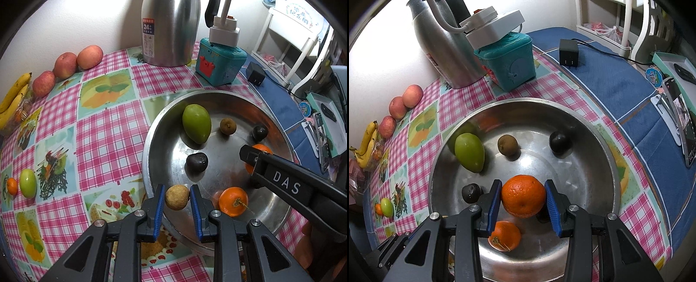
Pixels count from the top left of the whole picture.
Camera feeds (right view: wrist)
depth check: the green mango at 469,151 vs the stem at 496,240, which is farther The green mango.
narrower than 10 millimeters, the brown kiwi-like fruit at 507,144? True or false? False.
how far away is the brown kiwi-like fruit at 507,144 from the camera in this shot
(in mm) 157 millimeters.
